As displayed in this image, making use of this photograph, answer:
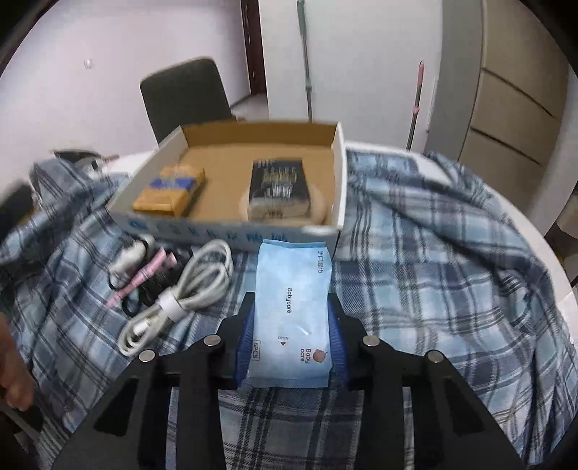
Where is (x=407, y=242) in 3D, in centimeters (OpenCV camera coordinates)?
(11.1, 0.1, 18.5)

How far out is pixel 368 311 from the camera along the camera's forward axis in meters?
0.140

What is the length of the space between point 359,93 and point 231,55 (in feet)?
8.982

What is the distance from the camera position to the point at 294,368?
9.3 cm

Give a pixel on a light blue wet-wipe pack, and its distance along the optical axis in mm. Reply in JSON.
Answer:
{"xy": [293, 311], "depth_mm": 108}

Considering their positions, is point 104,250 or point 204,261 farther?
point 104,250

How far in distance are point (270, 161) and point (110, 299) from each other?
0.206 meters

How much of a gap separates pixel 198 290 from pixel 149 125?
7.223 feet

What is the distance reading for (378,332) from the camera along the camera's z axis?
12.5 cm

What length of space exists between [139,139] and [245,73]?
2482 millimetres

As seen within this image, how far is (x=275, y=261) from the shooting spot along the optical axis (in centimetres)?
12.3

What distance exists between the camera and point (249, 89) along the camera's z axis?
3210 mm

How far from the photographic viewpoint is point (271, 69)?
954 mm

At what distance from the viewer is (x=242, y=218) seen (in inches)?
7.55

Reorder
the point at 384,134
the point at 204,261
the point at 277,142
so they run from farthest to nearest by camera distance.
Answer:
the point at 384,134
the point at 277,142
the point at 204,261

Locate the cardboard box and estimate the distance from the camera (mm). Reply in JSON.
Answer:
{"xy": [231, 231], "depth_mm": 164}

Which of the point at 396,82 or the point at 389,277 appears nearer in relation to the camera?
the point at 389,277

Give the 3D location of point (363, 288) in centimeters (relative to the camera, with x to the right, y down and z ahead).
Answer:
(5.7, 3.6, 15.9)

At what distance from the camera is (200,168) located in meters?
0.241
